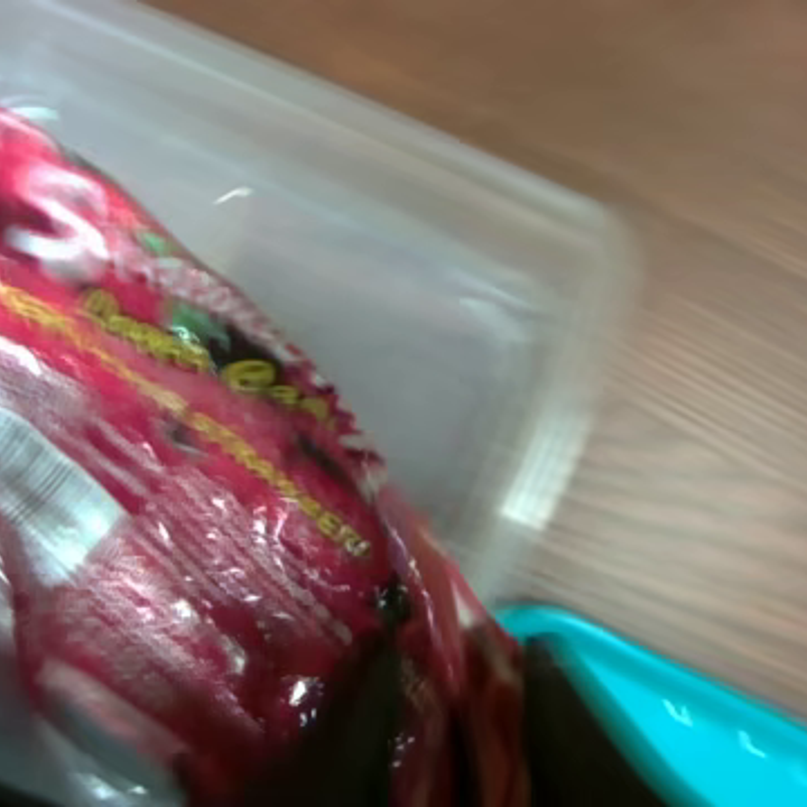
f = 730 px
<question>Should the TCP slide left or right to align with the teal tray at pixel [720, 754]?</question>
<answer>right</answer>
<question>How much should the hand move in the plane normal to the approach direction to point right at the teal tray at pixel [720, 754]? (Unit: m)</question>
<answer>0.108 meters to the right, 0.190 meters down</answer>
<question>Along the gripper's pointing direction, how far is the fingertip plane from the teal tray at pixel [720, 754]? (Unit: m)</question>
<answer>about 0.136 meters</answer>
